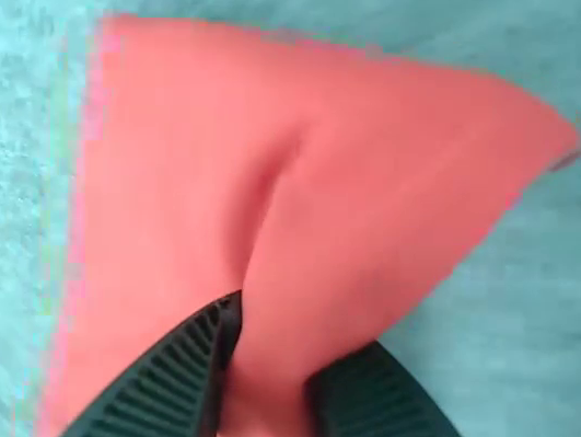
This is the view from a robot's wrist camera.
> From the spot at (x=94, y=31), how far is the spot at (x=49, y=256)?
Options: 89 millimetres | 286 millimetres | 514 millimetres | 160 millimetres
89 millimetres
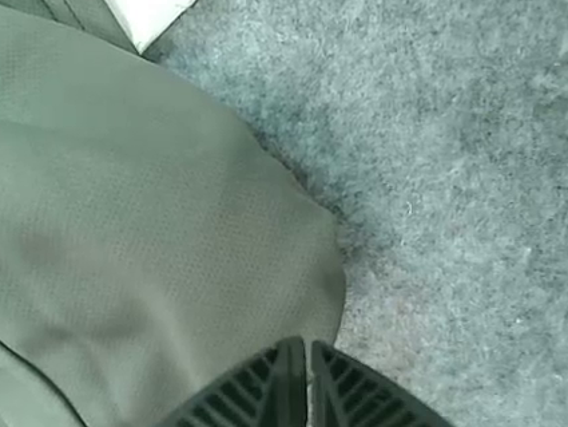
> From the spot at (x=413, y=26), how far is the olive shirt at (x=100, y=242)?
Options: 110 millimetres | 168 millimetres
110 millimetres
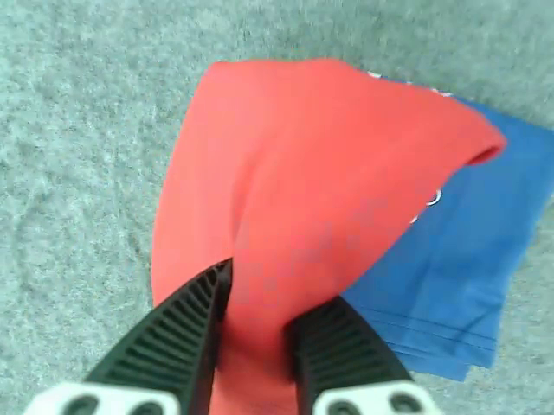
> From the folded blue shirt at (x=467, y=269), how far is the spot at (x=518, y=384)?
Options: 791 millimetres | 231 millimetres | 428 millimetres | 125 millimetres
125 millimetres
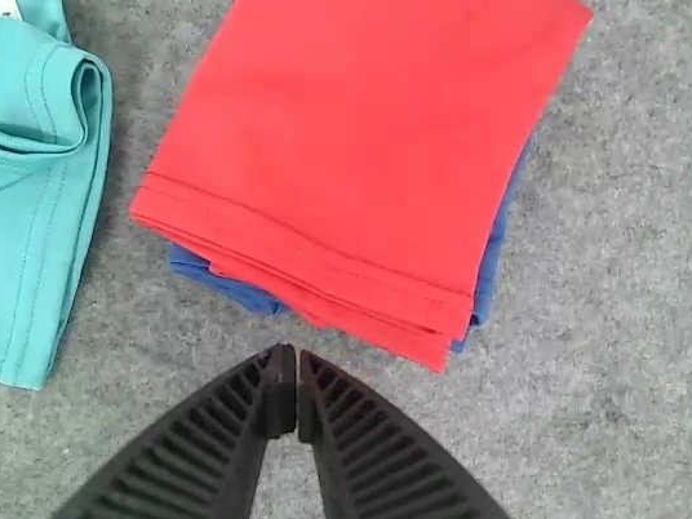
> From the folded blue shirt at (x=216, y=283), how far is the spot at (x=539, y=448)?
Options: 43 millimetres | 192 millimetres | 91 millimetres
192 millimetres
